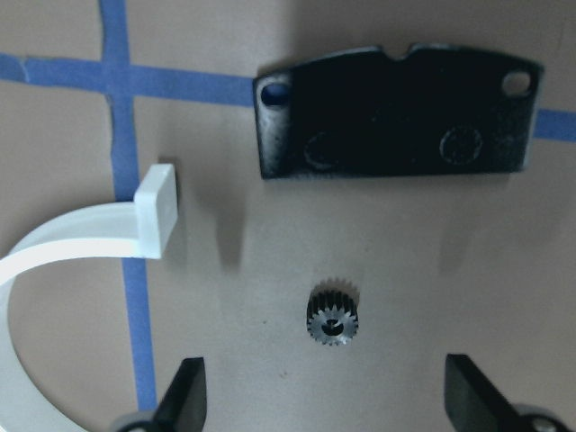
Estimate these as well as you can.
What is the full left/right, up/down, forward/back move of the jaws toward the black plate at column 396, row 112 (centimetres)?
2.2 cm right; 9.4 cm up; 1.6 cm back.
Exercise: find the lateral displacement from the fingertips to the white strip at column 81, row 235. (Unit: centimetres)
8.5 cm left.
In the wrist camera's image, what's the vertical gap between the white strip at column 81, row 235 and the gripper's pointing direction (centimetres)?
5.3 cm up.
